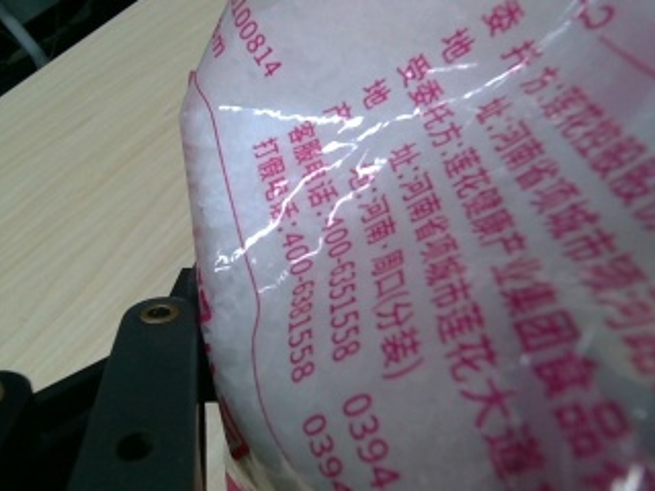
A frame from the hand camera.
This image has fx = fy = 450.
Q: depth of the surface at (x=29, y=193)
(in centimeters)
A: 29.1
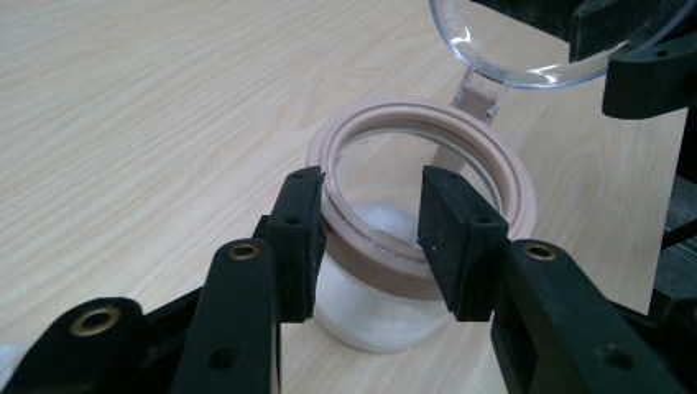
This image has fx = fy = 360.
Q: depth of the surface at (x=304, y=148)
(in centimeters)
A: 24.7
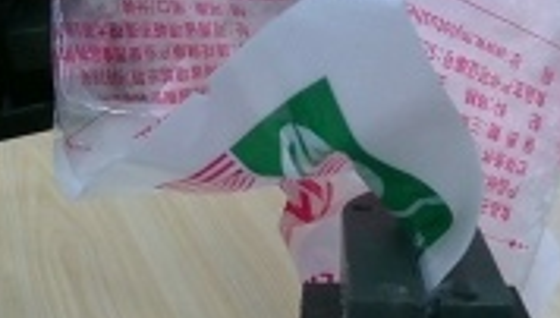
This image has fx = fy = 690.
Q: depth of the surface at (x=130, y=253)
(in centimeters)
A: 37.0
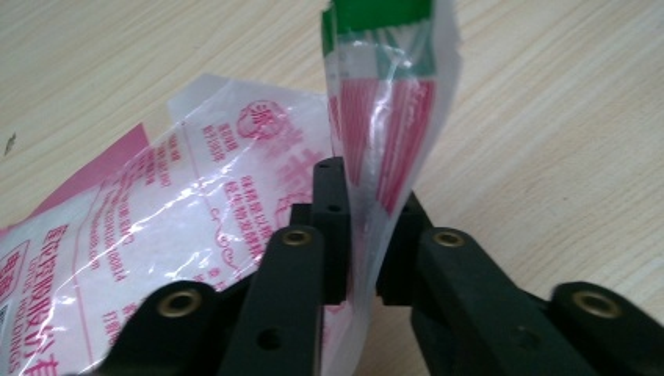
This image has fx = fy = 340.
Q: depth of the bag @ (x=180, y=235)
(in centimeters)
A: 12.0
